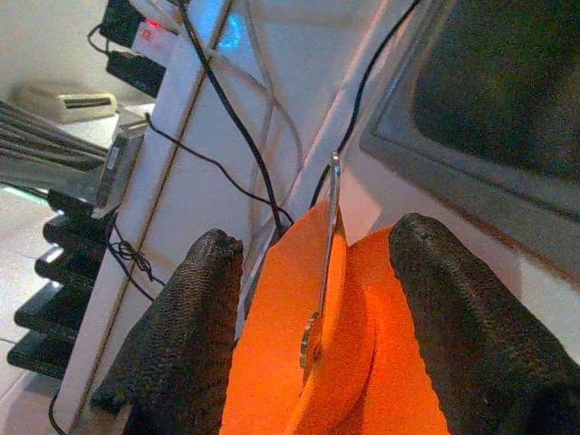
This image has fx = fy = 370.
How much extra depth does the spot at column 323, row 169 have over the spot at column 333, row 419? -> The spot at column 323, row 169 is farther by 11.4in.
Farther one, the spot at column 187, row 133 or the spot at column 427, row 162? -> The farther one is the spot at column 187, row 133.
which one is more distant the spot at column 43, row 264 or the spot at column 542, row 301 -> The spot at column 43, row 264, it's more distant.
What distance is the spot at column 129, row 184 from the camera at? -> That's 18.6in.
Say how far the spot at column 43, row 264 is from the spot at column 129, row 184. -> The distance is about 9.9in.
Tell me the distance between the spot at column 333, row 419 and the spot at column 542, row 301. -> 4.7in
